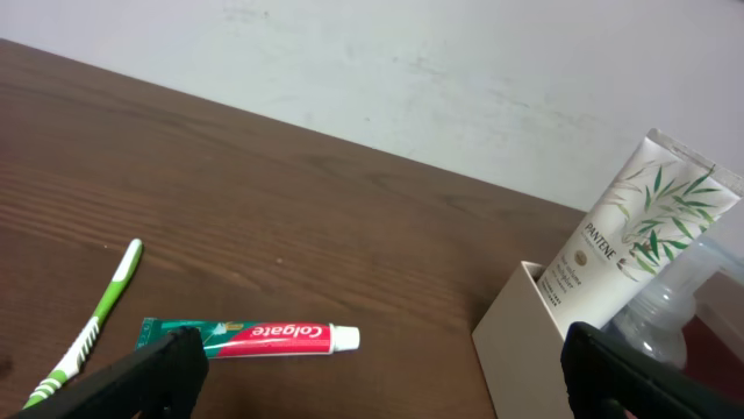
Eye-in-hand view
distance from fingertips to the box located at 517,338: 215 millimeters.
the Pantene tube located at 670,193 offset left or right of the fingertips: 165 millimeters to the right.
the Pantene tube located at 670,193 depth along approach from the fingertips: 120 millimeters.
